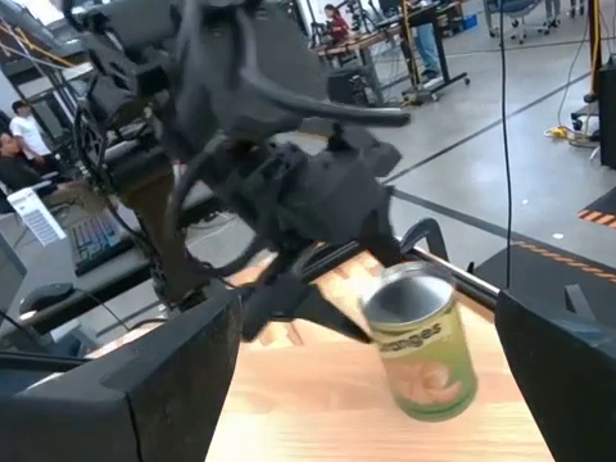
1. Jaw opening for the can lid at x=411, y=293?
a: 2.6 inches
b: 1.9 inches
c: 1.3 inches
a
